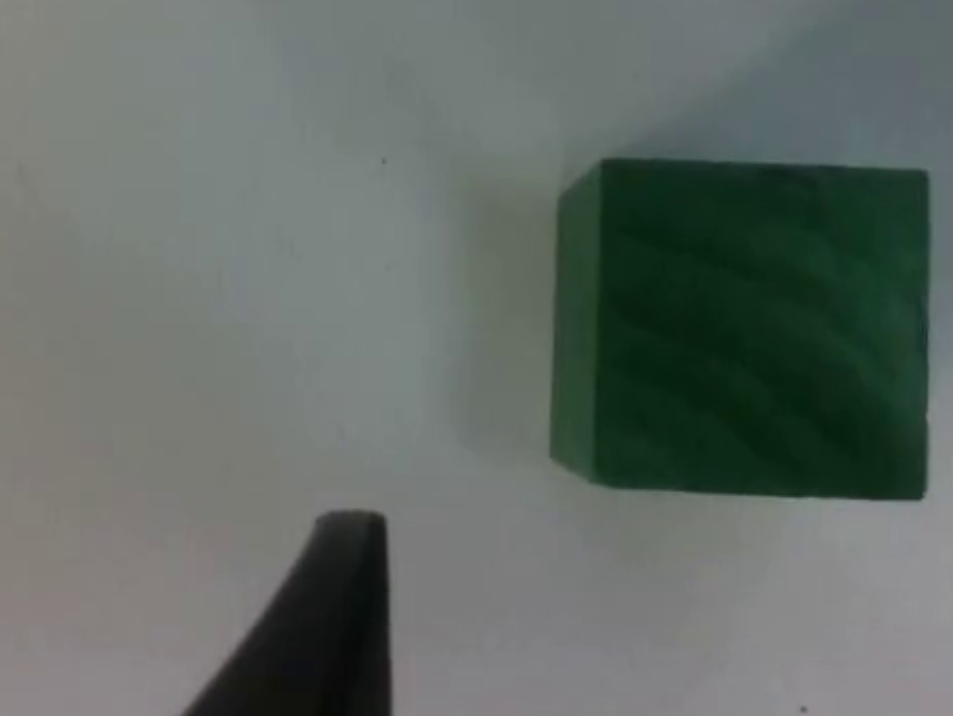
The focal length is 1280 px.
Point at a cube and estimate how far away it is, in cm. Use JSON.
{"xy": [746, 328], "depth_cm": 19.2}
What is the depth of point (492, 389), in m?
0.240
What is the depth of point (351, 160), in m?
0.244
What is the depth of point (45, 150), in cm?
24.4
